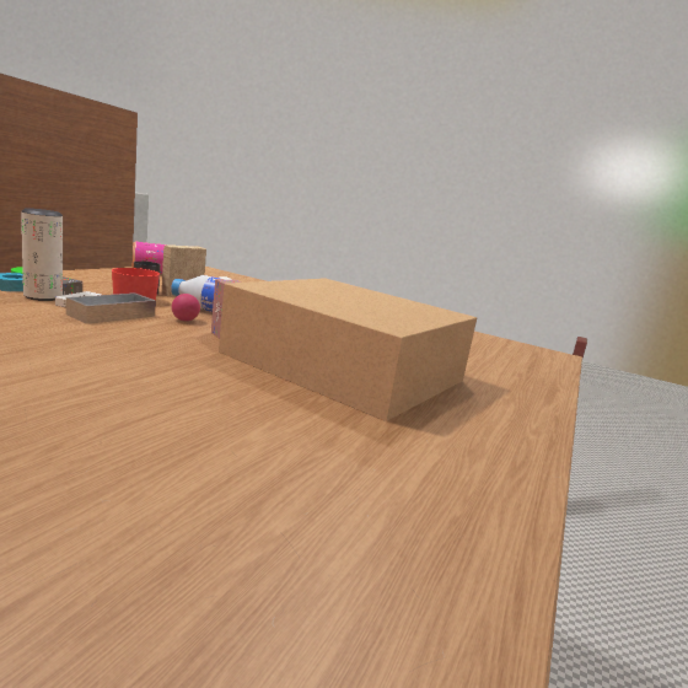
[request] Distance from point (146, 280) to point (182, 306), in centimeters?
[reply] 12
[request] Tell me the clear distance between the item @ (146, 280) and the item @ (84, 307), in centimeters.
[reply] 2
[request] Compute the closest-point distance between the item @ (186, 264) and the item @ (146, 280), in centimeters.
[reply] 3
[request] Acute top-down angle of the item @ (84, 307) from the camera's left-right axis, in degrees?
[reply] 56
